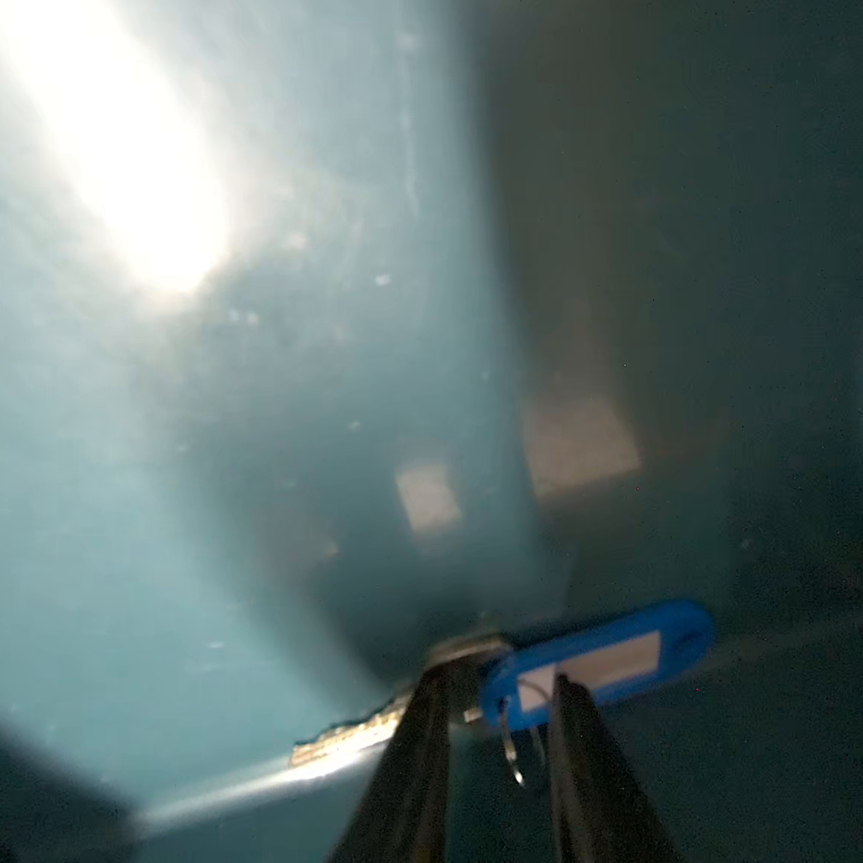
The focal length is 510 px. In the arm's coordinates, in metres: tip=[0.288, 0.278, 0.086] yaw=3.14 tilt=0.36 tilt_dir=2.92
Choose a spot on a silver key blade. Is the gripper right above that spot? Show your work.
Silver key blade: at (343, 734)
Where the gripper would land: (501, 704)
Gap right in the image ≈ -0.030 m
Gap up in the image ≈ -0.012 m
Image right, in the arm's axes = (cos(yaw), sin(yaw)) = (cos(3.14), sin(3.14)) = (-1.000, 0.002)
Image up, in the arm's axes = (-sin(yaw), cos(yaw)) = (-0.002, -1.000)
Move = gap right × image right + gap up × image up = -0.030 × (-1.000, 0.002) + (-0.012) × (-0.002, -1.000) = (0.030, 0.012) m
New position = tip + move = (0.288, 0.278) + (0.030, 0.012) = (0.318, 0.290) m
Length of the move = √(0.030² + 0.012²) = 0.032 m
Lined up (within 0.02 m)? 0.032 ≥ 0.02, so no
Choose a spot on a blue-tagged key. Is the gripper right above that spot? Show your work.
Blue-tagged key: at (612, 654)
Where the gripper would land: (501, 704)
Gap right in the image ≈ 0.022 m
Gap up in the image ≈ 0.006 m
Image right, in the arm's axes = (cos(yaw), sin(yaw)) = (cos(3.14), sin(3.14)) = (-1.000, 0.002)
Image up, in the arm's axes = (-sin(yaw), cos(yaw)) = (-0.002, -1.000)
Move = gap right × image right + gap up × image up = 0.022 × (-1.000, 0.002) + 0.006 × (-0.002, -1.000) = (-0.022, -0.006) m
New position = tip + move = (0.288, 0.278) + (-0.022, -0.006) = (0.266, 0.272) m
Length of the move = √((-0.022)² + (-0.006)²) = 0.023 m
Lined up (within 0.02 m)? 0.023 ≥ 0.02, so no
